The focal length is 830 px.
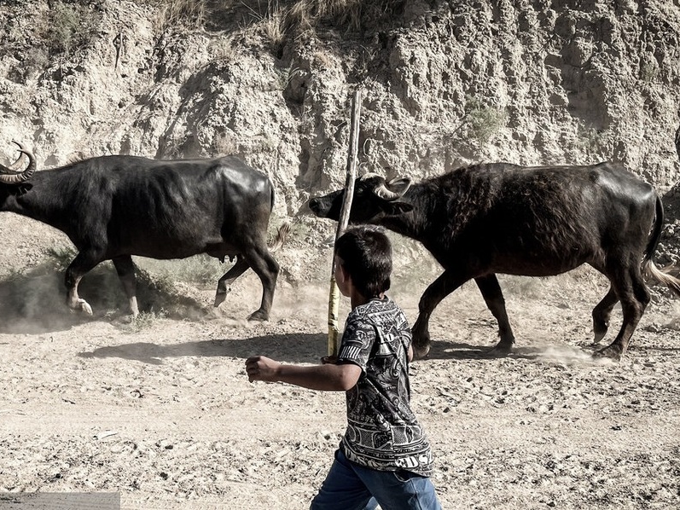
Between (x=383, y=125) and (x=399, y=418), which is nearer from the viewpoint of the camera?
(x=399, y=418)

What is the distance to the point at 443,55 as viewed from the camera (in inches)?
549

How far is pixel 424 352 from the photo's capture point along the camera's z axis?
8.86 meters

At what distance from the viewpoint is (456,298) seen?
11.4m

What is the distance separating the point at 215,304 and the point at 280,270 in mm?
1546

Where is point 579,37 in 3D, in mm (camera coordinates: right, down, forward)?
(4041, -3690, 14423)

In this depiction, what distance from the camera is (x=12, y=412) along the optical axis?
6.96 metres

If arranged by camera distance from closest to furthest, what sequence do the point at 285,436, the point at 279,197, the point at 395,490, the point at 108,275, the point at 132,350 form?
the point at 395,490 → the point at 285,436 → the point at 132,350 → the point at 108,275 → the point at 279,197

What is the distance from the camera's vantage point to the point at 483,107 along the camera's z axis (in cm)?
1369

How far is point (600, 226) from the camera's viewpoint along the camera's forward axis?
29.1ft

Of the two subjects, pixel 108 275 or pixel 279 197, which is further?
pixel 279 197

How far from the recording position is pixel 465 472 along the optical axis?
5750 millimetres

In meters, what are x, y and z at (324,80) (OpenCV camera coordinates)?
(-0.26, -2.89, 13.79)

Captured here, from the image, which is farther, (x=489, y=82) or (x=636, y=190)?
(x=489, y=82)

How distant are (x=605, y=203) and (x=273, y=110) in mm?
6270

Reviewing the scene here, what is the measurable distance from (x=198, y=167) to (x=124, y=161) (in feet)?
3.13

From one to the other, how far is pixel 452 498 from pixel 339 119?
9087 mm

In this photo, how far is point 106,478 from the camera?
5.46 metres

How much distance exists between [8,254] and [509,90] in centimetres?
842

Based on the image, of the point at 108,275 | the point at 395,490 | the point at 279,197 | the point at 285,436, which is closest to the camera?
the point at 395,490

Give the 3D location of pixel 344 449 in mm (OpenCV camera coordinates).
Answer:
(17, 855, 3671)

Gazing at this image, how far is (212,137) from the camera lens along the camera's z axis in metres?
13.0

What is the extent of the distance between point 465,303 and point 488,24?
18.3ft
